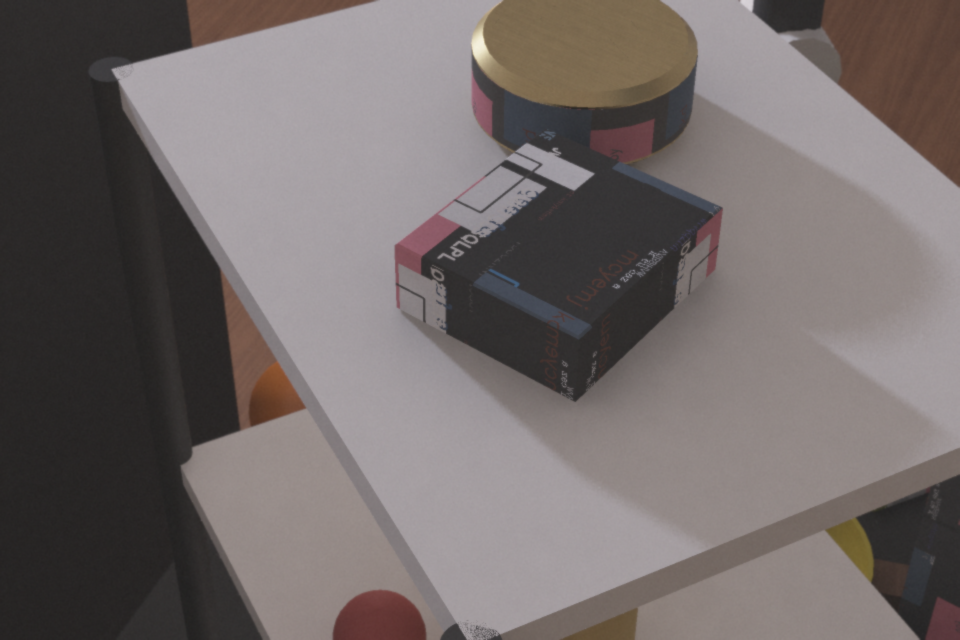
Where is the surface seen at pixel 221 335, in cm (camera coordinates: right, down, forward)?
(-25.8, 1.5, 170.7)

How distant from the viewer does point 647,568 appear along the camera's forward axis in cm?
49.1

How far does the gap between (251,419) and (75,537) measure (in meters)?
0.490

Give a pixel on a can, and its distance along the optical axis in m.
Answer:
[584,74], 0.619 m

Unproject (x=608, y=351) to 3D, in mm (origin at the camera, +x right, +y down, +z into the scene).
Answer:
(41, 10, 545)

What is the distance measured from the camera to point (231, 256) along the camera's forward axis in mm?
596

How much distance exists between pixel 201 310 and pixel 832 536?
77.1 centimetres

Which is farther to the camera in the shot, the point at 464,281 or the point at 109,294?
the point at 109,294

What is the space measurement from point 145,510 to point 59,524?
157 mm

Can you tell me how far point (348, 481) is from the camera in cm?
81.7

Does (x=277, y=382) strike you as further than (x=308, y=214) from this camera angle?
Yes

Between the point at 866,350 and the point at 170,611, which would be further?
the point at 170,611

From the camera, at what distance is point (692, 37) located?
0.642 metres

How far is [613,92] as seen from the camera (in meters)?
0.611

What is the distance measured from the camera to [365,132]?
0.651 meters

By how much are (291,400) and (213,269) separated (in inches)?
22.79

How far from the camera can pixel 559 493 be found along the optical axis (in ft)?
1.683

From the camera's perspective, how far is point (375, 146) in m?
0.645
